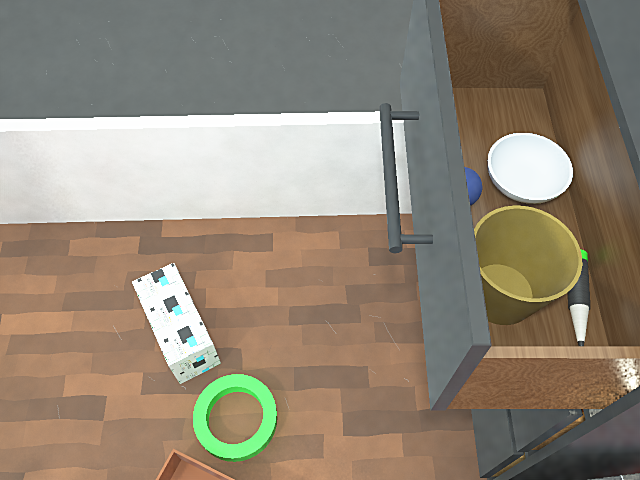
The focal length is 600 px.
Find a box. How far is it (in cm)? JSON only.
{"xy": [176, 323], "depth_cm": 80.8}
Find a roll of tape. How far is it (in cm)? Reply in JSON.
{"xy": [208, 403], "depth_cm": 81.1}
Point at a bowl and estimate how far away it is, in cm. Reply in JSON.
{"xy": [529, 168], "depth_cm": 61.2}
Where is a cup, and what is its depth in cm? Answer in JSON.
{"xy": [524, 262], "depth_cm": 54.1}
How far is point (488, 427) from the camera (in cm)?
74.0
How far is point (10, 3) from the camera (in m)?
2.146
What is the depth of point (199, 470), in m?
0.787
